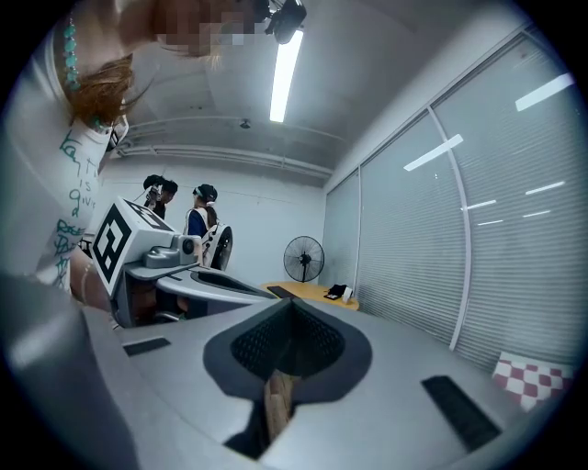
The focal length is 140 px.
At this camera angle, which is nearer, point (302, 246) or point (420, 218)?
point (420, 218)

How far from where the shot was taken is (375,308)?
1063 millimetres

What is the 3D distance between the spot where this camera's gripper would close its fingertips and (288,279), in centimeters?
249.0

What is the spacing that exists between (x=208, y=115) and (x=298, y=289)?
316.4 centimetres

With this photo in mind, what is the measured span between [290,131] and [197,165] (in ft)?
6.609

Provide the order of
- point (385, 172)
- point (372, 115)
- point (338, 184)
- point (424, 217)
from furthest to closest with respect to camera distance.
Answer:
1. point (338, 184)
2. point (372, 115)
3. point (385, 172)
4. point (424, 217)

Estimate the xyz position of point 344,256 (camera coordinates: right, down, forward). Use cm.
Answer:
(63.7, 31.7, 174.6)

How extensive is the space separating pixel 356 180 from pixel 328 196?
3.020ft

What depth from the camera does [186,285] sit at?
0.289ft

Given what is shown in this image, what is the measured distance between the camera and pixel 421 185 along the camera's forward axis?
0.789 meters

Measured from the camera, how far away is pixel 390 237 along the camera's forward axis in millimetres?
1067

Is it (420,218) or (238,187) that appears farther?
(238,187)

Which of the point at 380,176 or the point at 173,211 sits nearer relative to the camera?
the point at 380,176

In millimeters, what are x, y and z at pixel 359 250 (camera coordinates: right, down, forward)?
(718, 198, 1463)

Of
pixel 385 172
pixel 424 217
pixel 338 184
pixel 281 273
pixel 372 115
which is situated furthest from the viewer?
pixel 281 273

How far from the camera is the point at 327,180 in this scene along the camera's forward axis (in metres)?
2.647

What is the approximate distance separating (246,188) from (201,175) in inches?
39.83

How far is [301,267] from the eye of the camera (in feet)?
7.578

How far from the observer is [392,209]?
3.506ft

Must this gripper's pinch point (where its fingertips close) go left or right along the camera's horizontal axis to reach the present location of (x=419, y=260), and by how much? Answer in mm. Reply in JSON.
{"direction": "right", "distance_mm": 862}

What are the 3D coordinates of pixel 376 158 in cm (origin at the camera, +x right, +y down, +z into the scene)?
(90.7, -83.5, 132.1)

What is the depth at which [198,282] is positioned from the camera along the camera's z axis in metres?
0.104

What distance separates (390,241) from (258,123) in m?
2.759

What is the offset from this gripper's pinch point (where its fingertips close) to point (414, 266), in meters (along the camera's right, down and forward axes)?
(0.850, 0.189, 0.680)

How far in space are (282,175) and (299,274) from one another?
6.508ft

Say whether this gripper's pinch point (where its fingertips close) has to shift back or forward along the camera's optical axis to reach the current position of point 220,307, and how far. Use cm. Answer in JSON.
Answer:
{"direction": "back", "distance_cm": 2.1}

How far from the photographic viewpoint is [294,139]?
2.309 meters
